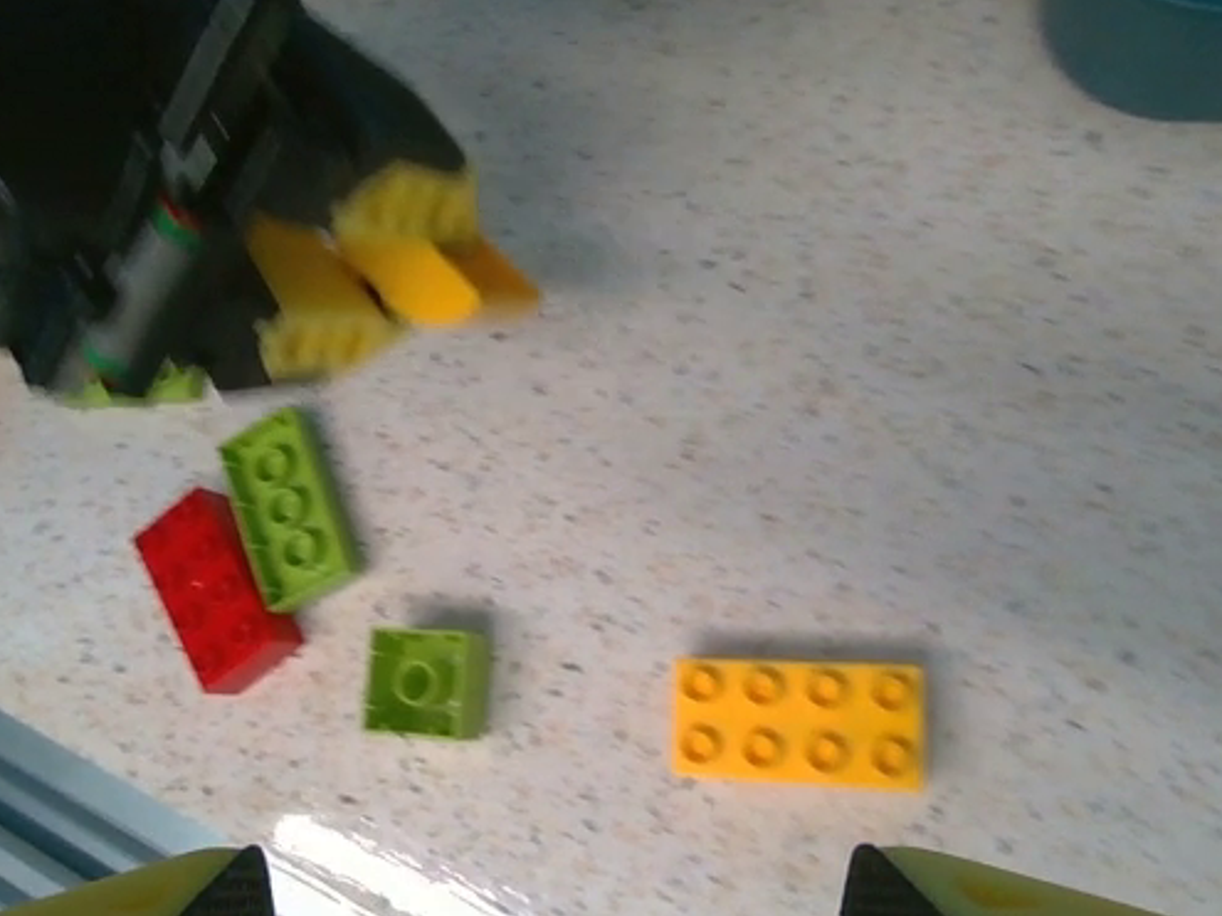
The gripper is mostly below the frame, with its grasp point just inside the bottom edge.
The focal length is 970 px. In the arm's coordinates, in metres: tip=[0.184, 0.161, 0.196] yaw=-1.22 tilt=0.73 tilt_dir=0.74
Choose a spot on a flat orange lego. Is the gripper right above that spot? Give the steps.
Flat orange lego: at (798, 719)
Spot straight below the gripper: (771, 788)
Gap right in the image ≈ 0.010 m
Gap up in the image ≈ 0.019 m
Image right, in the arm's axes = (cos(yaw), sin(yaw)) = (cos(-1.22), sin(-1.22)) = (0.344, -0.939)
Image up, in the arm's axes = (-sin(yaw), cos(yaw)) = (0.939, 0.344)
Move = gap right × image right + gap up × image up = 0.010 × (0.344, -0.939) + 0.019 × (0.939, 0.344) = (0.021, -0.003) m
Target = tip + move = (0.184, 0.161) + (0.021, -0.003) = (0.205, 0.158) m
Distance to move = √(0.021² + (-0.003)²) = 0.021 m
Lined up (within 0.02 m)? 0.021 ≥ 0.02, so no
